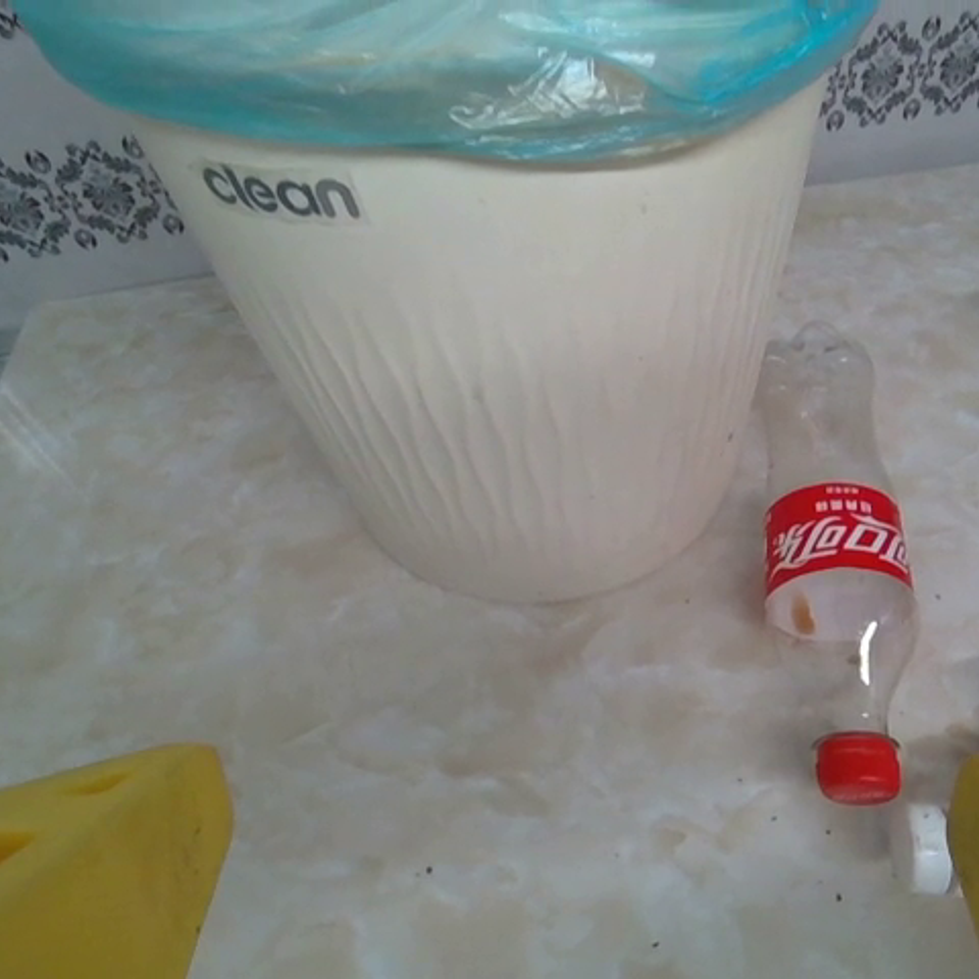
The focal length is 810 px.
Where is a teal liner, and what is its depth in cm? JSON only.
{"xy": [451, 84], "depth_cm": 17.3}
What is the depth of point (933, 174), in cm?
60.9
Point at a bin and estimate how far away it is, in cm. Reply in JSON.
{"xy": [496, 390], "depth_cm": 26.4}
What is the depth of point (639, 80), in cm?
18.3
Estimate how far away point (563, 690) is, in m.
0.366
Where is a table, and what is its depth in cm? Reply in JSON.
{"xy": [353, 694], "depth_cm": 37.1}
